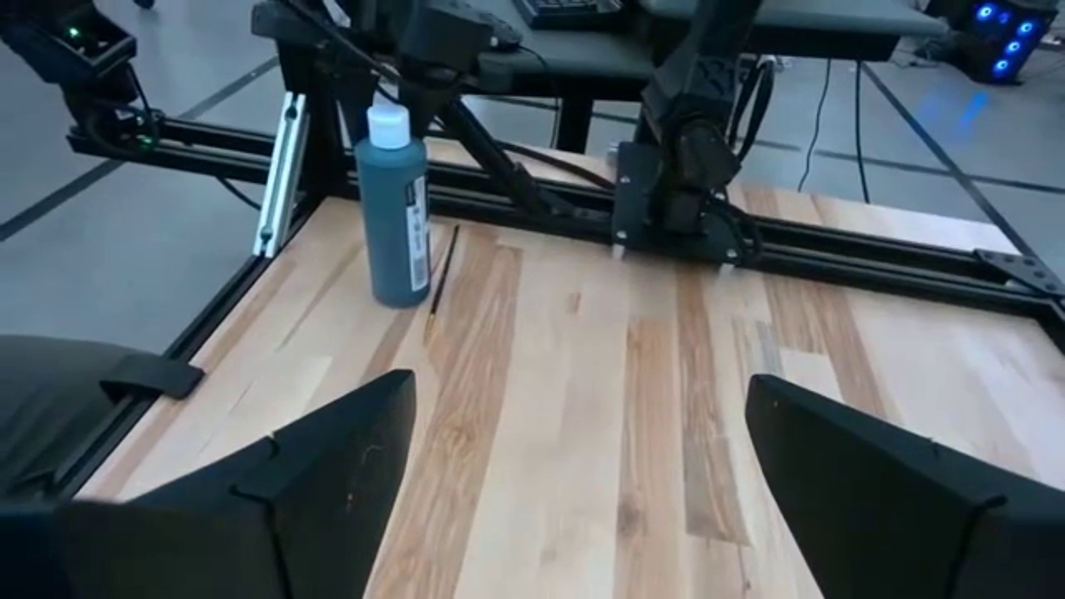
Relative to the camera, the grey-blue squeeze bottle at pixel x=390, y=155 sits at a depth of 37 centimetres.
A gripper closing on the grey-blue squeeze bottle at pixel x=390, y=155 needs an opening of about 5 centimetres.
